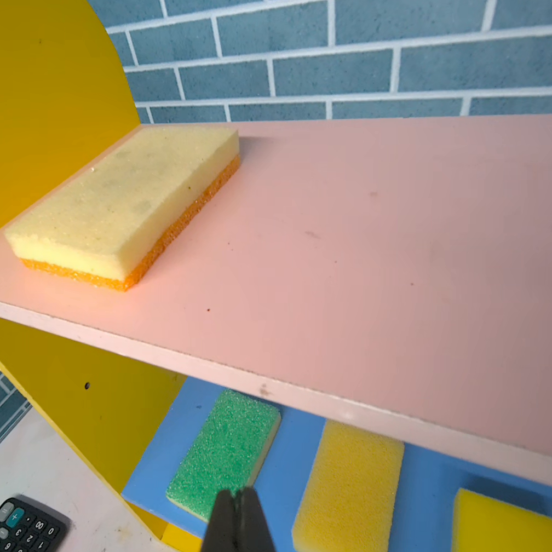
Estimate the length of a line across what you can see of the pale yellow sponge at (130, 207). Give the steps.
Physical span ≈ 12.4 cm
Edge pixels: (51, 271), (232, 127)
Apparent span = √((232 − 51)² + (271 − 127)²) = 231 px
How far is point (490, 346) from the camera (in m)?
0.112
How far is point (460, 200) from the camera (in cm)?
16.4
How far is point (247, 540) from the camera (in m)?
0.075
